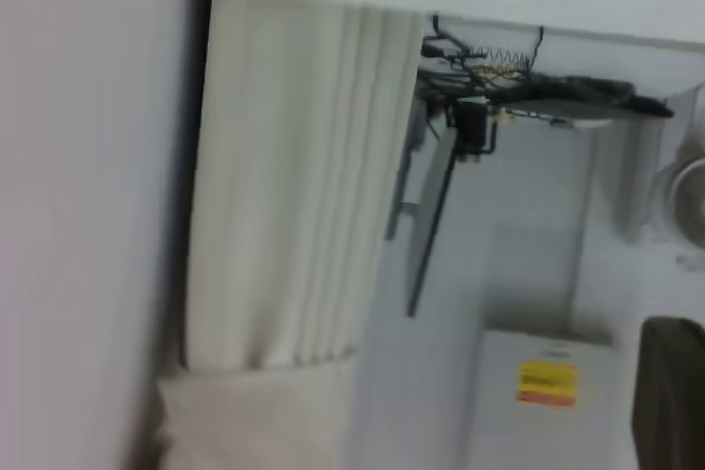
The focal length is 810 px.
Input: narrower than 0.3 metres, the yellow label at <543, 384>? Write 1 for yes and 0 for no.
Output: 1
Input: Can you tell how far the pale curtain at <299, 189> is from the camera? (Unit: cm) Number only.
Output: 66.5
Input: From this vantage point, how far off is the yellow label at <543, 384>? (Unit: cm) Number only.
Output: 224.6
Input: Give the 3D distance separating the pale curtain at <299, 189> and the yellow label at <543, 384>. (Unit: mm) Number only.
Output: 1751
